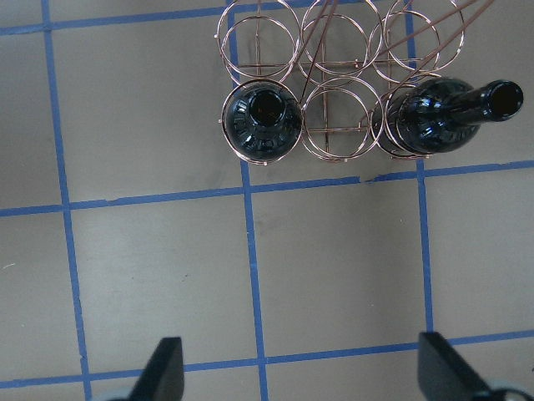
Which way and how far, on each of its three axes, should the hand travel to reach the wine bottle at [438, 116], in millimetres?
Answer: 139 millimetres right, then 116 millimetres up, then 195 millimetres forward.
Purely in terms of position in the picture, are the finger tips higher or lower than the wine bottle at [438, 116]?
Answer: Lower.
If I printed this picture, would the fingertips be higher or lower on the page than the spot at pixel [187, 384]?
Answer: Higher.
